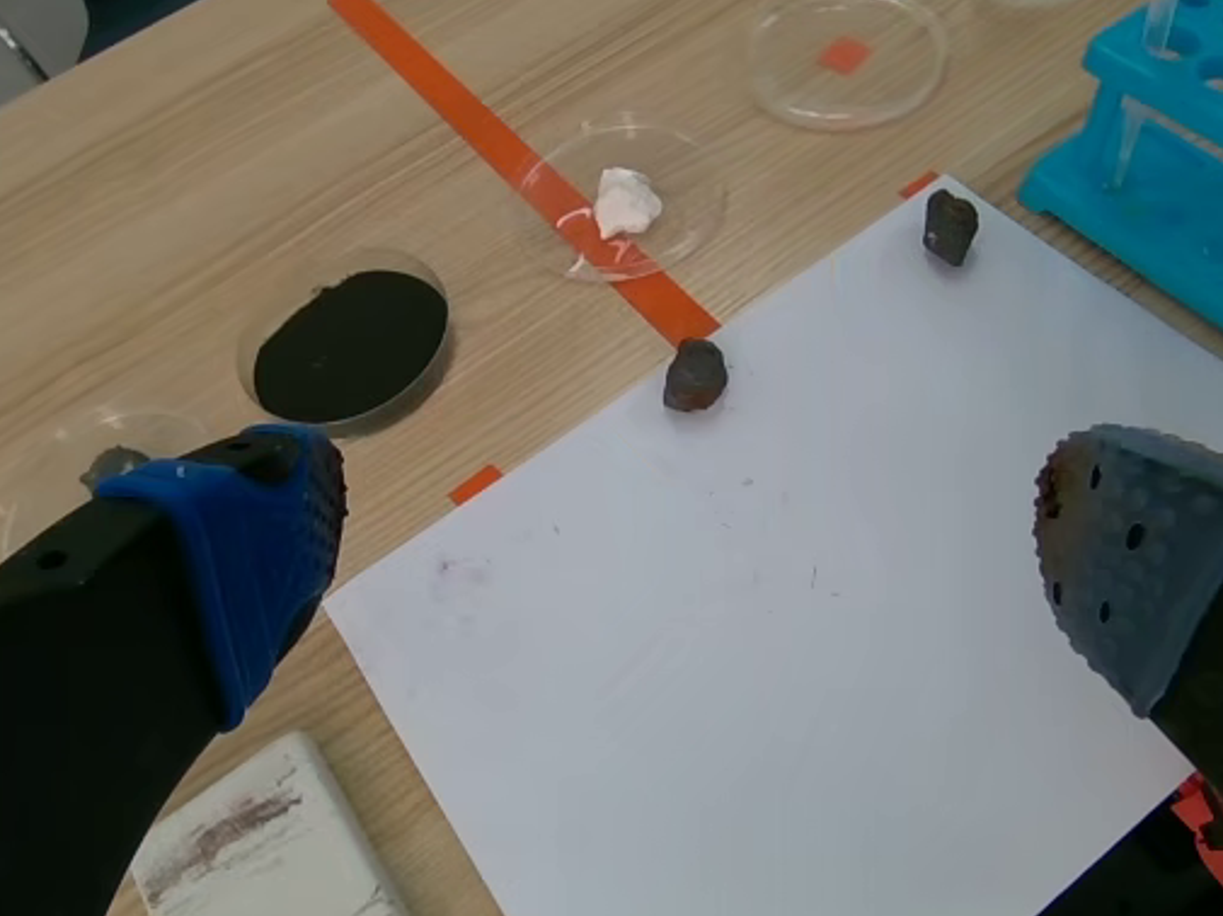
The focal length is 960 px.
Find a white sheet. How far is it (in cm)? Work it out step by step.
Location: (793, 699)
Opposite edges: (729, 390), (1068, 883)
Size in pixels = √((1068 - 729)² + (883 - 390)²) = 598 px
Physical size ≈ 18.7 cm
Distance = focal length · physical size / size in pixels = 960 · 18.7 / 598 = 30.0 cm
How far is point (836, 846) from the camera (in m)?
0.266
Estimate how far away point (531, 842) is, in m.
0.279
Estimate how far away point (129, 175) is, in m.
0.473
